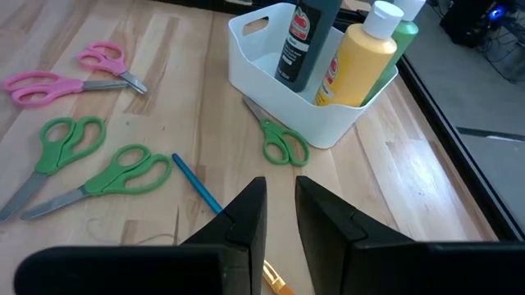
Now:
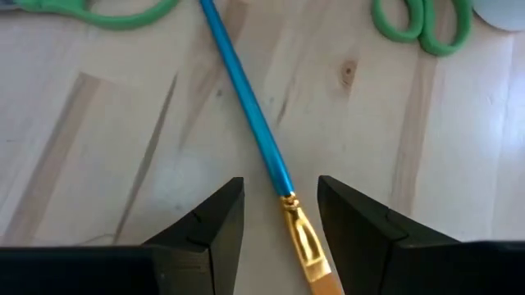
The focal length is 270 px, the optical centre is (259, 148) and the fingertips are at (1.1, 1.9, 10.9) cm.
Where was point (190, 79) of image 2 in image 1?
[186, 208]
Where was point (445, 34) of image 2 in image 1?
[300, 155]
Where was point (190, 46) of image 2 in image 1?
[182, 192]
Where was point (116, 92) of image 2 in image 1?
[148, 224]
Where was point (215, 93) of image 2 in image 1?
[200, 212]
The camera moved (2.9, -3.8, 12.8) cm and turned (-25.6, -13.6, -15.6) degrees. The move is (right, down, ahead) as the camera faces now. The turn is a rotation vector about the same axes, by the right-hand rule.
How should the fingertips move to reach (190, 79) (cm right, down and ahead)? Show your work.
In image 1: (186, 208)
Lens distortion: small
With the camera's turn undone = (186, 208) rotated by (25.6, 13.6, 15.6) degrees = (255, 73)
Parallax in x = 255 − 190 = 65 px
Pixels from centre = 255 − 259 = -4 px
Depth = (focal length × move right − pixels from centre × move ahead) ÷ parallax = (270 × 2.9 − (-4) × 12.8) ÷ 65 = (783 − (-51.2)) ÷ 65 = 834.2 ÷ 65 = 12.8 cm
Right of the camera = (x − centre x) × depth ÷ focal length = (190 − 259) × 12.8 ÷ 270 = -3.3 cm
Down from the camera = (y − centre y) × depth ÷ focal length = (79 − 148) × 12.8 ÷ 270 = -3.3 cm
Offset = (right, down, depth) − fingertips = (-3.3, -3.3, 12.8) − (1.1, 1.9, 10.9) = (-4.4, -5.2, 1.9) cm
Between the fingers? no
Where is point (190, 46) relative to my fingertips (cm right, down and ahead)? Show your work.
In image 1: (182, 192)
Lens distortion: small
With the camera's turn undone = (182, 192) rotated by (25.6, 13.6, 15.6) degrees = (254, 56)
Parallax in x = 254 − 190 = 64 px
Pixels from centre = 254 − 259 = -5 px
Depth = (focal length × move right − pixels from centre × move ahead) ÷ parallax = (270 × 2.9 − (-5) × 12.8) ÷ 64 = (783 − (-64)) ÷ 64 = 847 ÷ 64 = 13.2 cm
Right of the camera = (x − centre x) × depth ÷ focal length = (190 − 259) × 13.2 ÷ 270 = -3.4 cm
Down from the camera = (y − centre y) × depth ÷ focal length = (46 − 148) × 13.2 ÷ 270 = -5.0 cm
Offset = (right, down, depth) − fingertips = (-3.4, -5.0, 13.2) − (1.1, 1.9, 10.9) = (-4.5, -6.9, 2.3) cm
Between the fingers? no
